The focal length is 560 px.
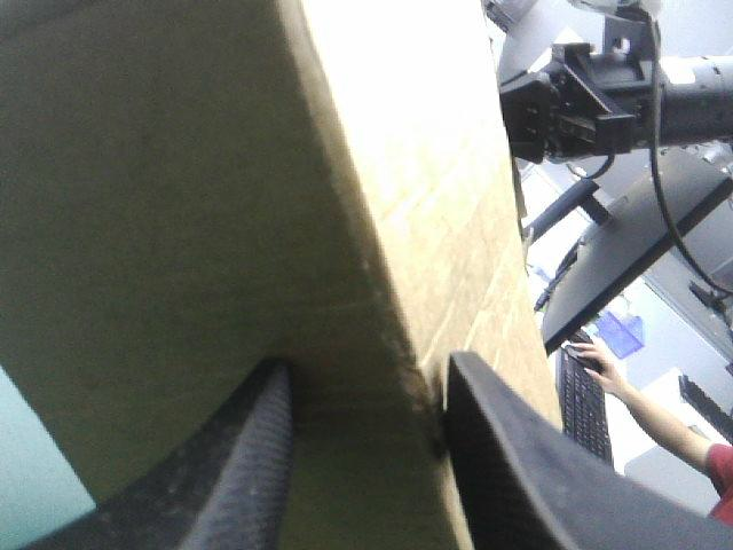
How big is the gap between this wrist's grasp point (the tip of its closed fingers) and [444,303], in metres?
0.028

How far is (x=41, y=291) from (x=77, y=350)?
1.5 cm

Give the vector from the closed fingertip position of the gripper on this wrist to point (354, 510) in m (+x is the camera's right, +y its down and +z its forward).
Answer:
(-0.003, 0.027, 0.006)

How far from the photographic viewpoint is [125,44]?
0.094m

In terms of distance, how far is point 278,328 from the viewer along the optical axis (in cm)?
11.0

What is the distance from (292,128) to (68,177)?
48 millimetres

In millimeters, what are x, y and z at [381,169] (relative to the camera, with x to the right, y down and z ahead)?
(4, -15, 106)

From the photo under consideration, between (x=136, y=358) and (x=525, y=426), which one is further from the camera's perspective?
(x=136, y=358)

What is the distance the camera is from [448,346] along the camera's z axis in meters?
0.128

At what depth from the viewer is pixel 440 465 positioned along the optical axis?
11.5 cm

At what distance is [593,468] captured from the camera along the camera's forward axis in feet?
0.244

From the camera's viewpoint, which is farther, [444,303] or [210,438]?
[444,303]

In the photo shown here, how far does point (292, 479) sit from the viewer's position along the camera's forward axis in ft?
0.416

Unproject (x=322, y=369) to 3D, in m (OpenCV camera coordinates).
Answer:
(-0.008, 0.024, 0.111)

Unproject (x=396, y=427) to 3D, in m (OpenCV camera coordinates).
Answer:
(0.007, 0.036, 0.112)

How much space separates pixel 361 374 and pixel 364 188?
0.120 ft

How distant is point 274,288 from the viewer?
106mm

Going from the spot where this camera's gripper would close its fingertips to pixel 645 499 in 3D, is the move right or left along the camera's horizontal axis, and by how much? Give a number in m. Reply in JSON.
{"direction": "right", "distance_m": 0.031}

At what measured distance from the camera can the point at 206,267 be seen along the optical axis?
4.27 inches

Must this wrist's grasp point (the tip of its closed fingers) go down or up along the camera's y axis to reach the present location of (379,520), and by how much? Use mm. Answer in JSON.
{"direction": "down", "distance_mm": 28}

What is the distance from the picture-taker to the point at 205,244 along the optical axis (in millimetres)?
106

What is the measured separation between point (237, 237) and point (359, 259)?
23mm

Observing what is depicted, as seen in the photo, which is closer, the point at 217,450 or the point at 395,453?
the point at 217,450

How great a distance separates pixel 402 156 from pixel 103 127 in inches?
2.22
